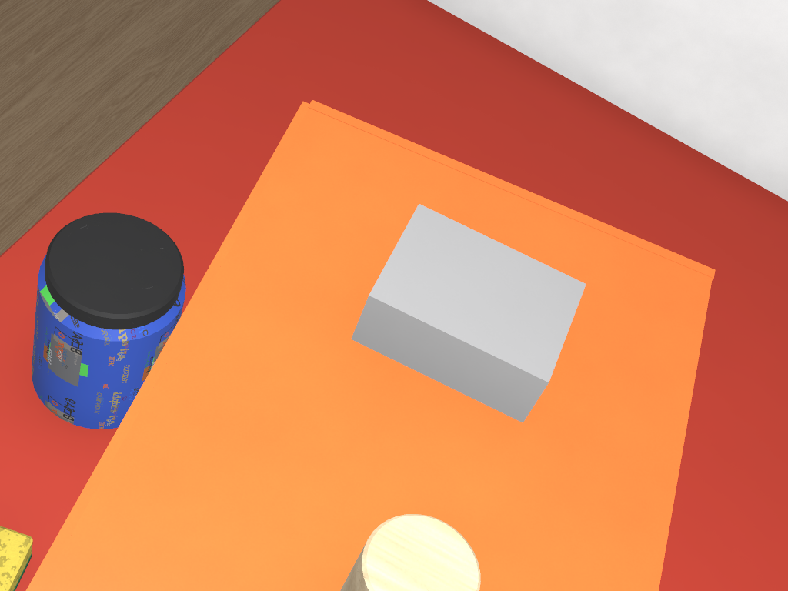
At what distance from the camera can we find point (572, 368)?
52.1 cm

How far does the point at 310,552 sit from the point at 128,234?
38.1 centimetres

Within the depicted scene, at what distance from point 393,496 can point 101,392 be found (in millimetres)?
373

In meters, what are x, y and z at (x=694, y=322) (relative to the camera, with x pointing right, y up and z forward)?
(0.135, -0.012, 0.556)

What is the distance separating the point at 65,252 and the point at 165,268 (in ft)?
0.196

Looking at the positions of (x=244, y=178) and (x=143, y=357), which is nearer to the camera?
(x=143, y=357)

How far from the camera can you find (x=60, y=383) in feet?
2.578

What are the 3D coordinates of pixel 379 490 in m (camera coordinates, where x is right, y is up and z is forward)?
(-0.005, -0.072, 0.460)

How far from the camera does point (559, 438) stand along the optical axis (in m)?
0.496

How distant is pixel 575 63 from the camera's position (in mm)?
1173

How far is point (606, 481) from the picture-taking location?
48.9 cm

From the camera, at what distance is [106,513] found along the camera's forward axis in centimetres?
42.5

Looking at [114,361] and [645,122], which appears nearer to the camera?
[114,361]

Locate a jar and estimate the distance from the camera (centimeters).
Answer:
(103, 315), 72.8 centimeters

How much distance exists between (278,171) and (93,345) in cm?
25.3

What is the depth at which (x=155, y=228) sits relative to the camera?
0.777 m

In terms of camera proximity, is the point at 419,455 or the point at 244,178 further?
the point at 244,178

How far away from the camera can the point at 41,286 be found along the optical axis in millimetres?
750
